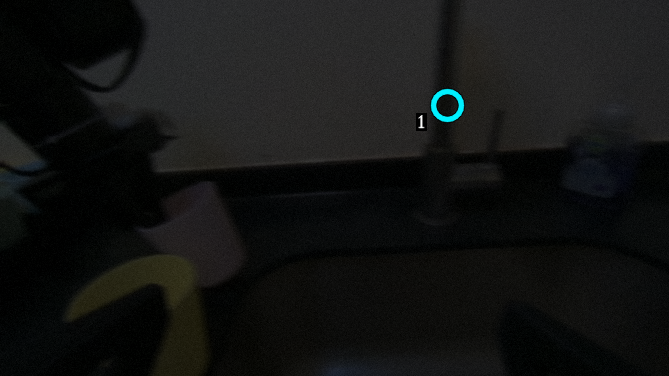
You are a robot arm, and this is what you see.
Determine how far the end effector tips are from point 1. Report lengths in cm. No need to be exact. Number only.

32

